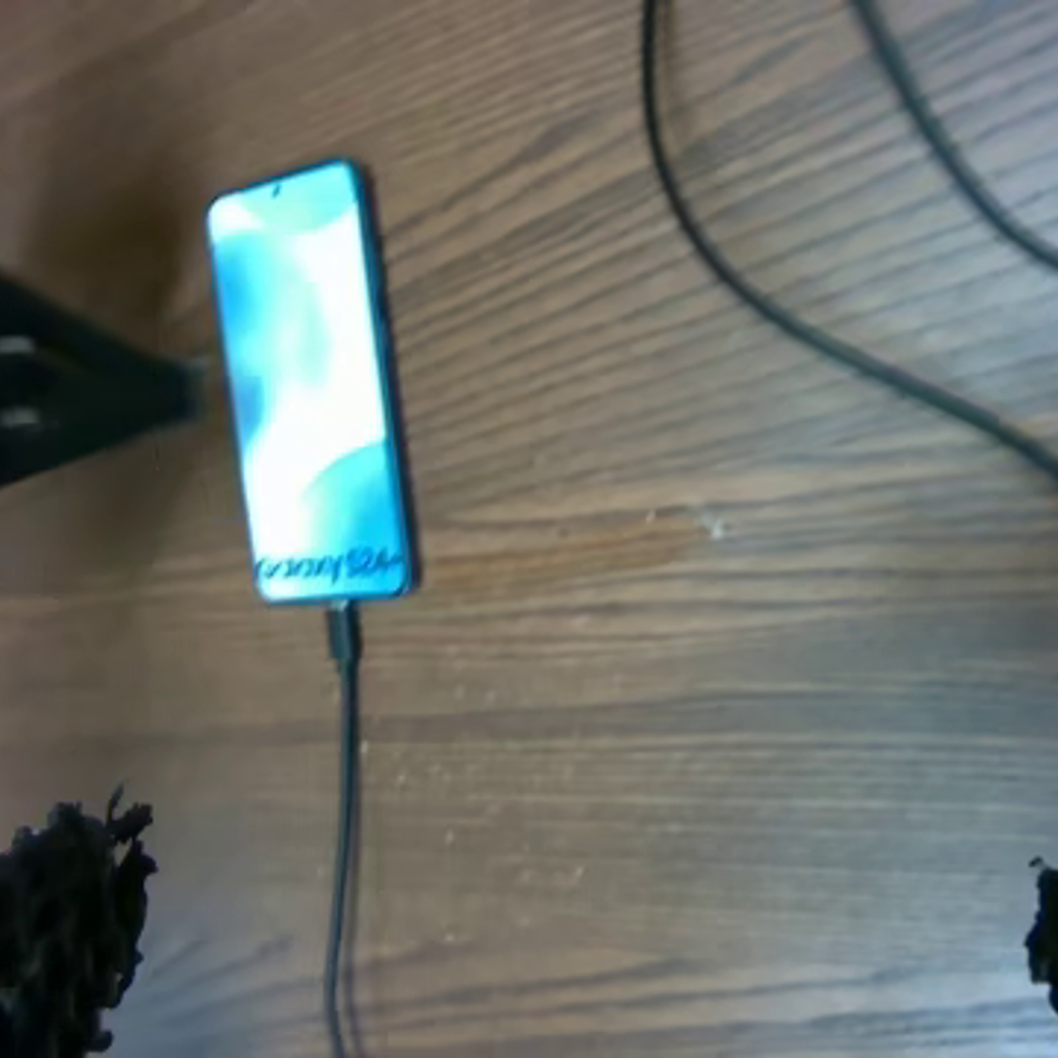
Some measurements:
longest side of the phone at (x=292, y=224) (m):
0.156
